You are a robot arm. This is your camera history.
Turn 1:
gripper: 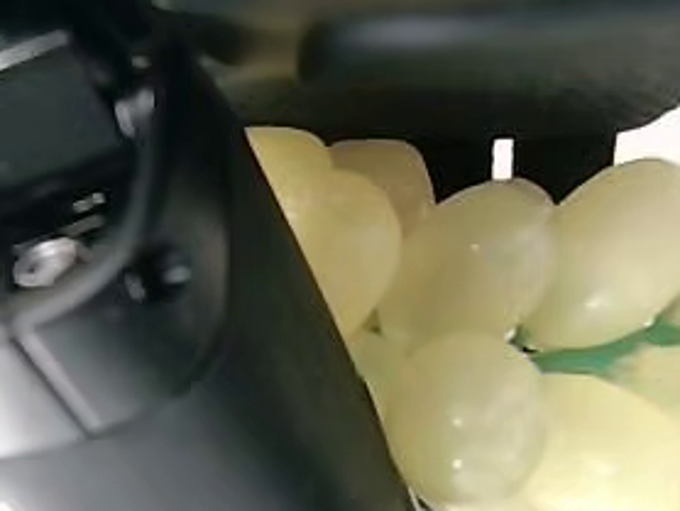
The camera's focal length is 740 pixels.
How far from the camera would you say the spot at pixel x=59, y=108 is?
about 0.05 metres
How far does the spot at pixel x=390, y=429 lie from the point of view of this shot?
about 0.09 metres
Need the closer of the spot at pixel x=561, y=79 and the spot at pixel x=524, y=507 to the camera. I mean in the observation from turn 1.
the spot at pixel x=561, y=79
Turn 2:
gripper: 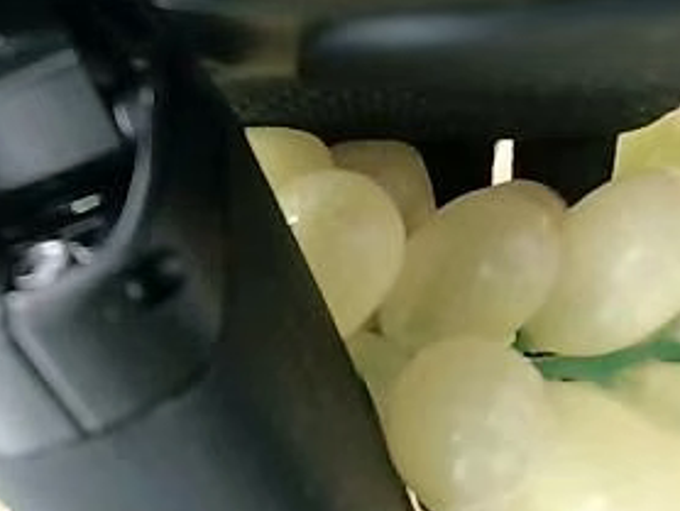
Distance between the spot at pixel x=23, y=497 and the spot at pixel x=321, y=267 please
about 0.04 metres
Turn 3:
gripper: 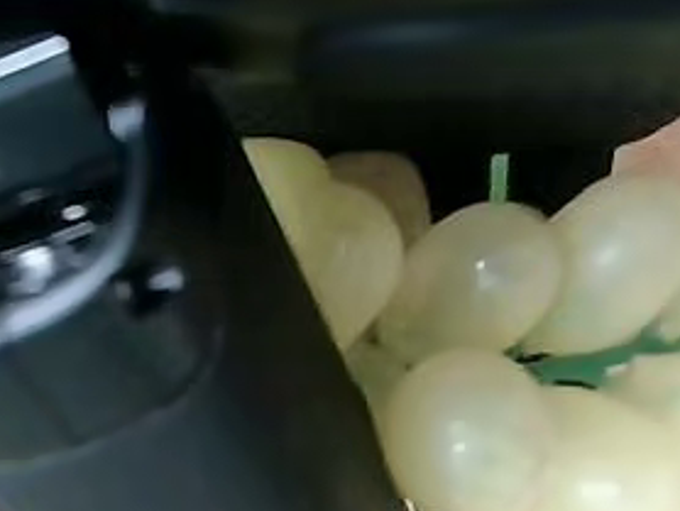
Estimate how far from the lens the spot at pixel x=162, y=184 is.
about 0.05 metres
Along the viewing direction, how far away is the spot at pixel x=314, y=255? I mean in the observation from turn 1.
about 0.09 metres
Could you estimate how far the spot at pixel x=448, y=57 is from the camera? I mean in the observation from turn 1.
about 0.06 metres
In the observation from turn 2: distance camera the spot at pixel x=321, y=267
about 0.08 metres
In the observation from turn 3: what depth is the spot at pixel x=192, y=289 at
about 0.05 metres
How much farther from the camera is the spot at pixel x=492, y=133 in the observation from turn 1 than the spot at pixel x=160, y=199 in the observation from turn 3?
0.04 metres
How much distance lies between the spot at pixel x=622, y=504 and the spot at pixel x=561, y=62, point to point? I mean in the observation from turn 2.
about 0.05 metres
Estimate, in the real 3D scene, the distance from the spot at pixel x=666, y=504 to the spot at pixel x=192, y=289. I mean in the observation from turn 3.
about 0.06 metres
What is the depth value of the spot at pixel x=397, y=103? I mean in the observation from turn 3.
about 0.07 metres
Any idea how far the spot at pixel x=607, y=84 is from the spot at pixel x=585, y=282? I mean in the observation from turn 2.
about 0.03 metres
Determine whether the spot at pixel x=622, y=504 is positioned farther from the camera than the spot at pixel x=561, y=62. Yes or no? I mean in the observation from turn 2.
yes
